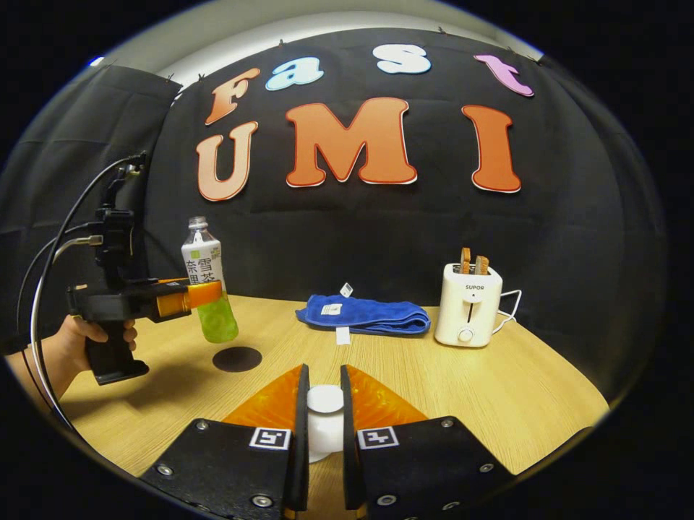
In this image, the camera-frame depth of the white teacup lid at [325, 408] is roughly 9.9 centimeters.
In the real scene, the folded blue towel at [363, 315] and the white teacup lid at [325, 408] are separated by 43.6 centimeters, point to point.
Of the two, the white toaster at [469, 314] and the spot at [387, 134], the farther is the spot at [387, 134].
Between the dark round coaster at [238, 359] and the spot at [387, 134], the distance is 69.9 centimeters.
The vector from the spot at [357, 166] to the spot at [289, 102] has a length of 38.4 centimeters.
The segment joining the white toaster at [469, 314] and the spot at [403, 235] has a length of 30.0 centimeters.
